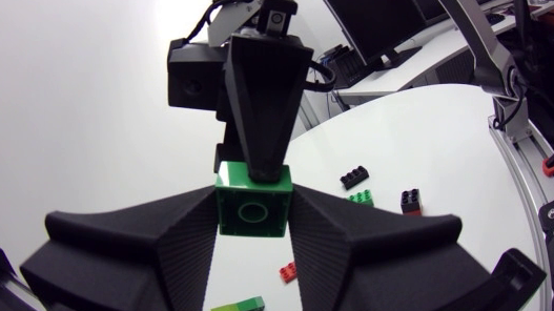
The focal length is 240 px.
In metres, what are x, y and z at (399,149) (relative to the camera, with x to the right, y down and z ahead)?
(0.307, -0.006, 0.541)

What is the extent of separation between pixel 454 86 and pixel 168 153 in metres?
1.003

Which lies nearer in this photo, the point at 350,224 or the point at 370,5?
the point at 350,224

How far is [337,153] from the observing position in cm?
71.7

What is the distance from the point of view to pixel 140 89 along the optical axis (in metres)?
0.717

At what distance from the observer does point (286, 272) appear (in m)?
0.382

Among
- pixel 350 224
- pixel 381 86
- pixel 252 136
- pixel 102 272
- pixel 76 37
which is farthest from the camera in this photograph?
pixel 381 86

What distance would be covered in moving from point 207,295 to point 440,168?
52.4cm

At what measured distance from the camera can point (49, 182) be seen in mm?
432

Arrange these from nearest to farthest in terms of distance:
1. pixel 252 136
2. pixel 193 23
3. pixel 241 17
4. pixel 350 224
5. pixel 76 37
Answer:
pixel 350 224
pixel 252 136
pixel 241 17
pixel 76 37
pixel 193 23

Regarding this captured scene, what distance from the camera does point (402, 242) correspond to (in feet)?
0.143

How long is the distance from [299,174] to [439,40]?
133.5 cm

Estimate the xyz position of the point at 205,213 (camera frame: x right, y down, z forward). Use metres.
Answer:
(-0.025, 0.021, 0.080)

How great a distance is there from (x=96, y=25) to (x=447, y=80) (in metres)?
2.367

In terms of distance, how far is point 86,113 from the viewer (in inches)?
21.89

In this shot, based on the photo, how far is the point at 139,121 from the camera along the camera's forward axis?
70.1 centimetres

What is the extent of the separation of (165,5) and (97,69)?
0.490 metres

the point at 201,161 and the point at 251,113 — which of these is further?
the point at 201,161

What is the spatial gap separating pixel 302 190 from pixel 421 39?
6.334ft

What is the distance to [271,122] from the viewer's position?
11.0 centimetres

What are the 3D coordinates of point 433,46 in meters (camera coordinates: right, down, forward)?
(0.977, -0.610, 1.111)

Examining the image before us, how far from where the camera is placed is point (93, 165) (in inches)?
21.76

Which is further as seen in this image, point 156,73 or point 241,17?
point 156,73
